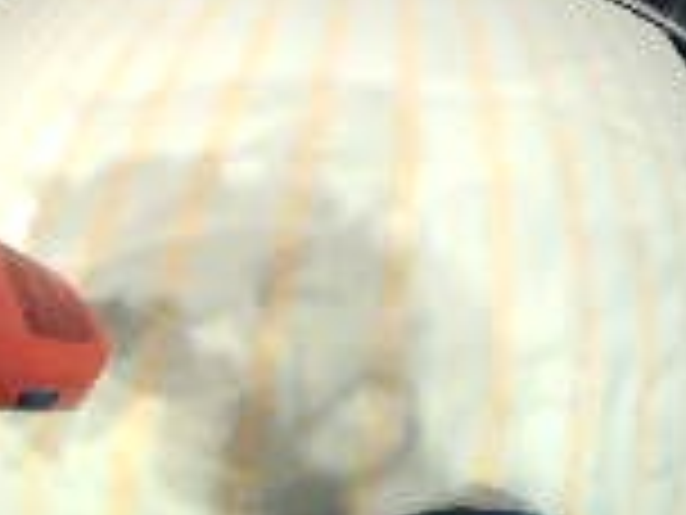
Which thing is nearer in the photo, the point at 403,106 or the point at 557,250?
the point at 557,250

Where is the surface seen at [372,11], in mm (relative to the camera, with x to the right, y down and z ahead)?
(37, -238, 292)

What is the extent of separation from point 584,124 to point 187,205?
0.330 meters

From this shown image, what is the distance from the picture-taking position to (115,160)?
21.4cm

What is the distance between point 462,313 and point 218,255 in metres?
0.144

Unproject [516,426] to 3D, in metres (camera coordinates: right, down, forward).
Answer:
(0.099, 0.092, 0.172)

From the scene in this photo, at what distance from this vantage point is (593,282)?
0.208 m

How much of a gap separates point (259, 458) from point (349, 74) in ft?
0.885

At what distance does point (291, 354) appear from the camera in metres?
0.177

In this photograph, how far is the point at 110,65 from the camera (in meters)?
0.253

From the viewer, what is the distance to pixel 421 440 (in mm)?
166

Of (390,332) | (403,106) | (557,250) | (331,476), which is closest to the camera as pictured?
(331,476)

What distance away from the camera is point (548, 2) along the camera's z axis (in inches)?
13.42

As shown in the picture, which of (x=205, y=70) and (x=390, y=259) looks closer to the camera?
(x=390, y=259)

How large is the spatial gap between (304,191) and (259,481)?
167 mm

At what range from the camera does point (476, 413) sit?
0.566 feet

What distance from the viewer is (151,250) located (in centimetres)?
19.1

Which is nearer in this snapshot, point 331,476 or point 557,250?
point 331,476

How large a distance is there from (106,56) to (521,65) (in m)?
0.405

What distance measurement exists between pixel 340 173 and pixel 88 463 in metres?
0.235

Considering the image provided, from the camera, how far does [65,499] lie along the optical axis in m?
0.131

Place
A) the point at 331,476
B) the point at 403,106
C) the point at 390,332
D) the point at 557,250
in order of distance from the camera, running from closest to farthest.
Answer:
the point at 331,476, the point at 390,332, the point at 557,250, the point at 403,106

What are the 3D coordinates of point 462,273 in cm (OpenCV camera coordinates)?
(7.0, 0.9, 20.0)
